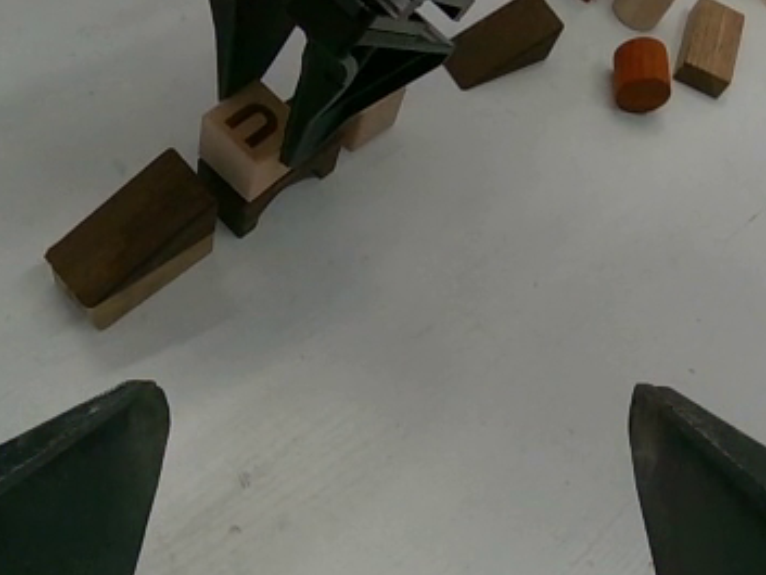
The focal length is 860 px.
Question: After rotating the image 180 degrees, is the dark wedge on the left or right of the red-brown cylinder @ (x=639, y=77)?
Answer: Right

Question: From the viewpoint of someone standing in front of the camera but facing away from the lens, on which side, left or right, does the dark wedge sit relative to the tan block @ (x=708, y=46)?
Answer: Left

